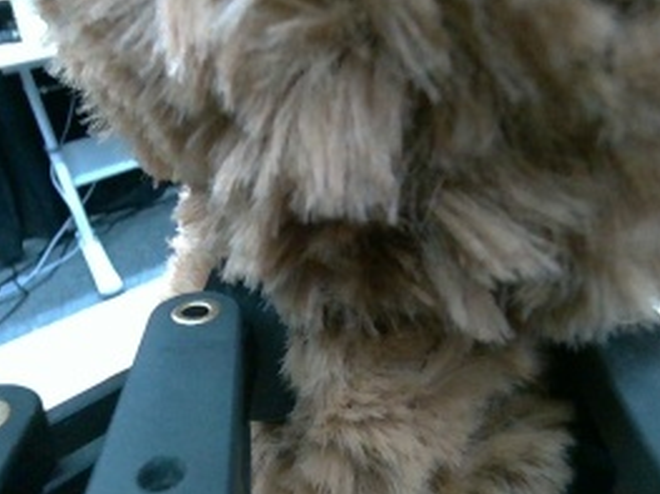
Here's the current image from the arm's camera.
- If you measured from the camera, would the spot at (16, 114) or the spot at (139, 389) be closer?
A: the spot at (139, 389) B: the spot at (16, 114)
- A
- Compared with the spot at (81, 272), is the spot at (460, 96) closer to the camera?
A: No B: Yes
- B
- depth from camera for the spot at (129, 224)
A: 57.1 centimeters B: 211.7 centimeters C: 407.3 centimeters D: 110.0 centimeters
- B
